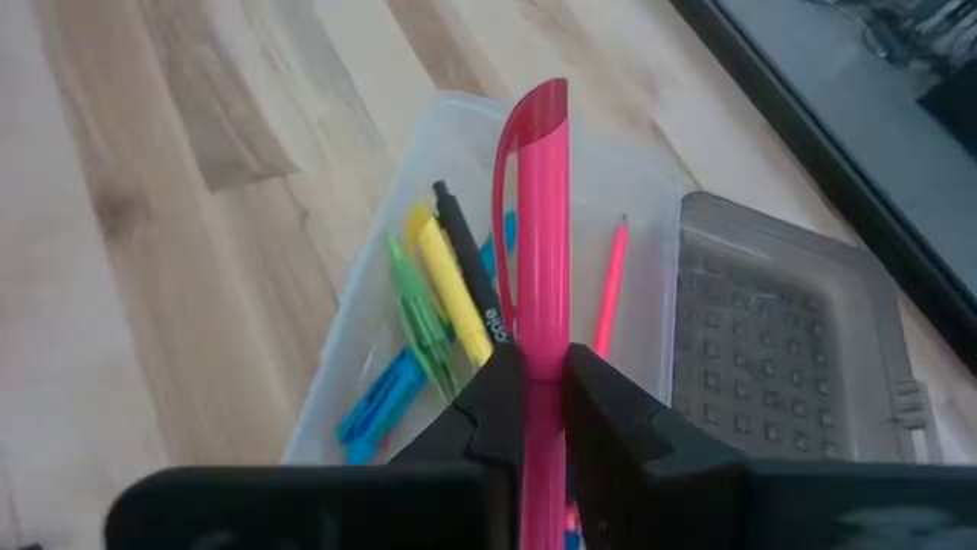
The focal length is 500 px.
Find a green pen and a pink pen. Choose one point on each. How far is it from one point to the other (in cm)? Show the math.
Green pen: pixel (422, 323), depth: about 19.5 cm
Pink pen: pixel (538, 127), depth: about 10.1 cm
Difference in the image plane: about 6.1 cm
Depth difference = 19.5 - 10.1 = 9.4 cm
Distance = sqrt(difference in the image plane^2 + depth difference^2) = sqrt(6.1^2 + 9.4^2) = 11.2 cm
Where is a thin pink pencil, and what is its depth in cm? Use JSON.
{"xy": [619, 246], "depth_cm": 25.7}
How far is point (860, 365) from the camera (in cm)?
26.3
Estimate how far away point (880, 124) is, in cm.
200.6
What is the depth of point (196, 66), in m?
0.249
